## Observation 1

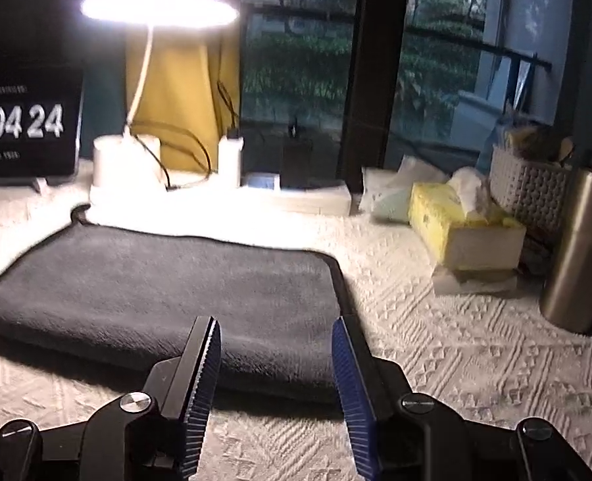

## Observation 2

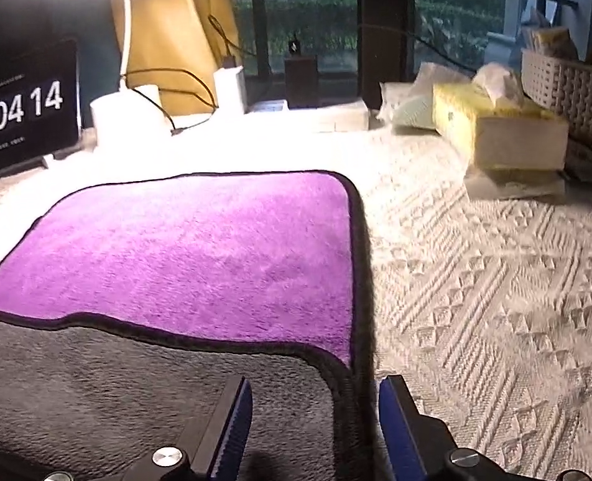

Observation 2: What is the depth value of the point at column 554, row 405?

0.133 m

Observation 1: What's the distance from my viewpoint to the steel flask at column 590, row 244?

0.294 m

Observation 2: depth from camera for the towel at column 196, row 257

0.242 m

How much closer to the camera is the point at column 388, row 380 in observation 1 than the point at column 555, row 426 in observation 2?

0.034 m

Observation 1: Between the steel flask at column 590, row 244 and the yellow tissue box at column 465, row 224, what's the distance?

0.126 m

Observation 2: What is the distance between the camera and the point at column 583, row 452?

0.110 m

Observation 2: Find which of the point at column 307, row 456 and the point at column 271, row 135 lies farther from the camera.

the point at column 271, row 135

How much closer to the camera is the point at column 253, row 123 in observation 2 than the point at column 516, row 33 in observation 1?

1.691 m

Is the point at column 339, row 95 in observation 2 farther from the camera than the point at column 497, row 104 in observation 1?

no

